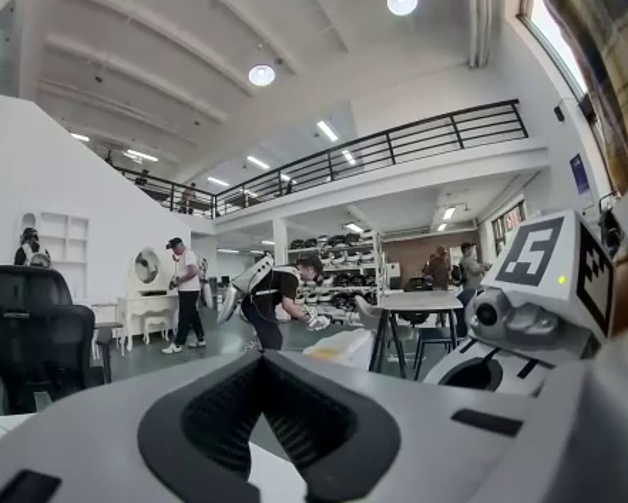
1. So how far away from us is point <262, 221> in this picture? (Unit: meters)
4.8 m
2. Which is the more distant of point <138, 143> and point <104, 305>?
Point <138, 143>
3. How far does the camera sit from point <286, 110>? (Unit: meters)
4.7 m
